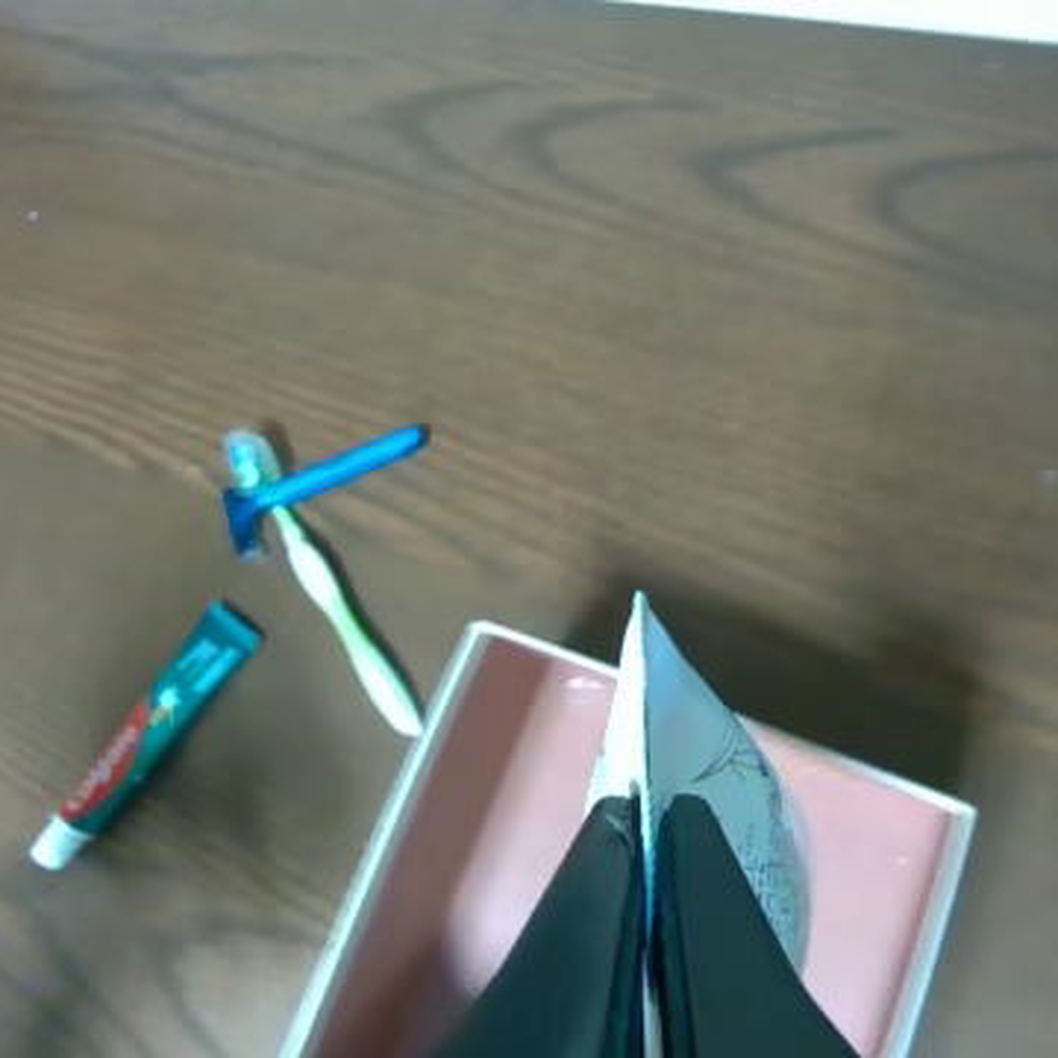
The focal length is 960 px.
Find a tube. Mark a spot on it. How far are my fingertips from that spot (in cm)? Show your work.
Where the fingertips would meet: at (641, 875), depth ~ 9.5 cm
Tube: at (224, 636), depth ~ 48.5 cm
Forward = object depth - fingertip depth = 48.5 - 9.5 = 39.0 cm
Right of the fingertips ~ -21.4 cm
Down from the fingertips ~ 2.2 cm
Total distance = sqrt(forward**2 + right**2 + down**2) = sqrt(39.0**2 + (-21.4)**2 + 2.2**2) = 44.5 cm
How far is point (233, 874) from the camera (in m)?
0.455
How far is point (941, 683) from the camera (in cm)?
41.2
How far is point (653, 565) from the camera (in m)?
0.456
